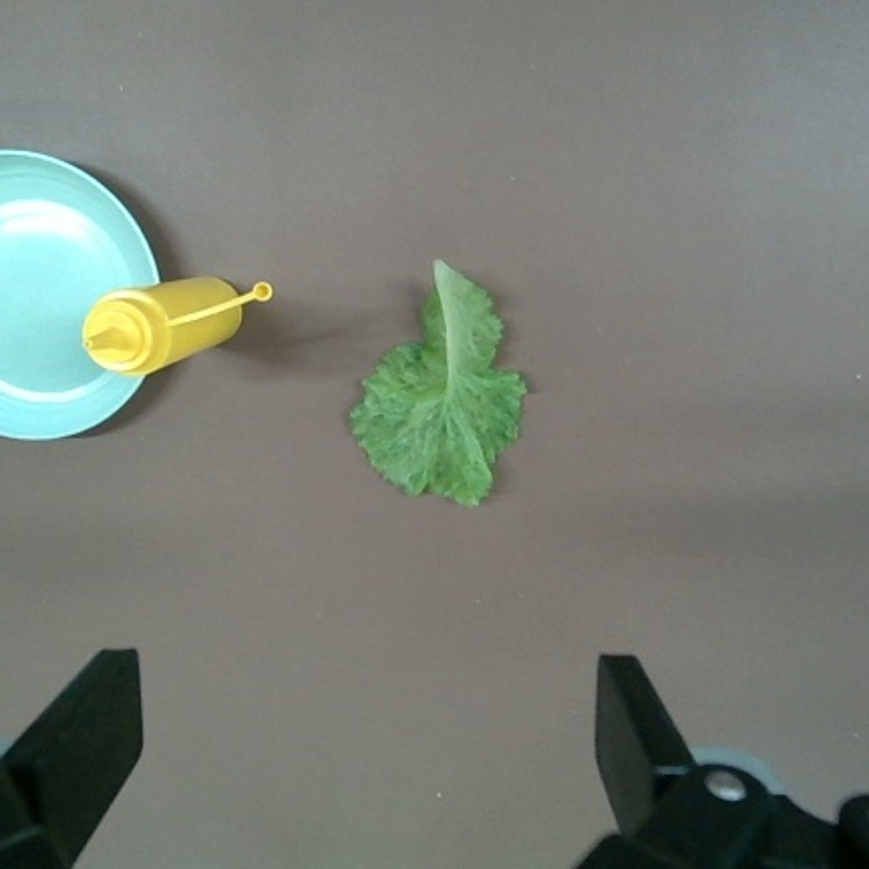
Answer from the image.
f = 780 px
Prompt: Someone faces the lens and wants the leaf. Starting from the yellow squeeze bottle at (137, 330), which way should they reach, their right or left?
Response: left

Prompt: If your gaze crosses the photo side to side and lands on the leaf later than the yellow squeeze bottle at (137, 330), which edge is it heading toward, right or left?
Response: right

